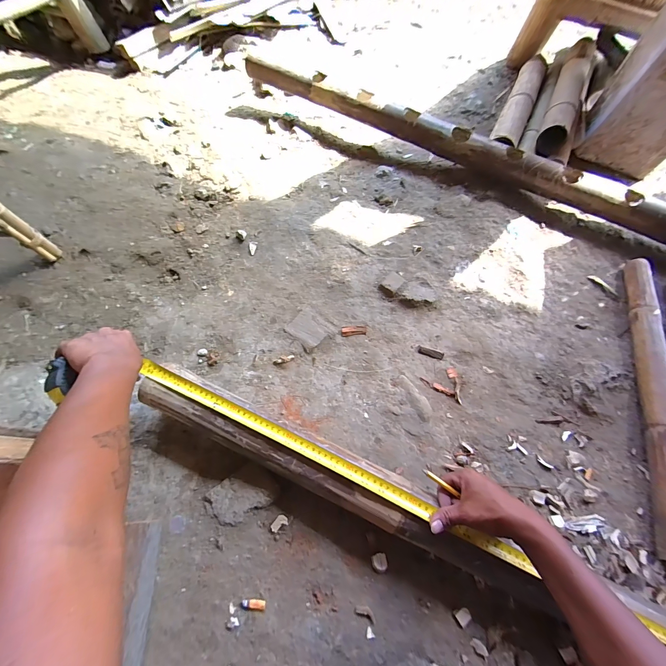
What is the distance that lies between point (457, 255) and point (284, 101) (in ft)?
2.815

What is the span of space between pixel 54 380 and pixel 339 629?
0.518 meters

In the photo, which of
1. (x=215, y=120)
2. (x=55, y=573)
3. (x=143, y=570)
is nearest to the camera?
(x=55, y=573)

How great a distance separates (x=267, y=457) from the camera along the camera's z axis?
445 mm

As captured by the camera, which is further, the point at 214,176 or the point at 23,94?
the point at 23,94

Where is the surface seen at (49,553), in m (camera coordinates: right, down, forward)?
(-0.160, 0.124, 0.165)

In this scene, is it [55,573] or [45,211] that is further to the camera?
[45,211]

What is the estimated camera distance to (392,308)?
2.224 ft

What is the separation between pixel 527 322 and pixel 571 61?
1.003 metres

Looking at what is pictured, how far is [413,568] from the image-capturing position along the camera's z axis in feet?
1.506

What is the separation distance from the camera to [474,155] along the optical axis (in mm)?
801

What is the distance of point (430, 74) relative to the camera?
115.8 cm

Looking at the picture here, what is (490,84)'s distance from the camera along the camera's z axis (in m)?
1.121

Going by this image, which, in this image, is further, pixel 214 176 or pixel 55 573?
pixel 214 176

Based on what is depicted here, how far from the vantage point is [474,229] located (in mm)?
787

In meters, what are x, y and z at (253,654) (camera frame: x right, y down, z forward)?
(-0.110, 0.448, 0.411)

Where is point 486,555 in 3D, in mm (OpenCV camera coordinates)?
(210, 304, 402)

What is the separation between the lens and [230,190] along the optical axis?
813 millimetres

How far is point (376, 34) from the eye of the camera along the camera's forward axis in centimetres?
136.4

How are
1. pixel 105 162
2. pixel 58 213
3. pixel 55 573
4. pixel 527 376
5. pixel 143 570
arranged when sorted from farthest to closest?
pixel 105 162 > pixel 58 213 > pixel 527 376 > pixel 143 570 > pixel 55 573

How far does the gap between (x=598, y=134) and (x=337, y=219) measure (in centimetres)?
88.9

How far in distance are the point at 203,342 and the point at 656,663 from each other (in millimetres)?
715

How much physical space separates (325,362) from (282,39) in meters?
1.446
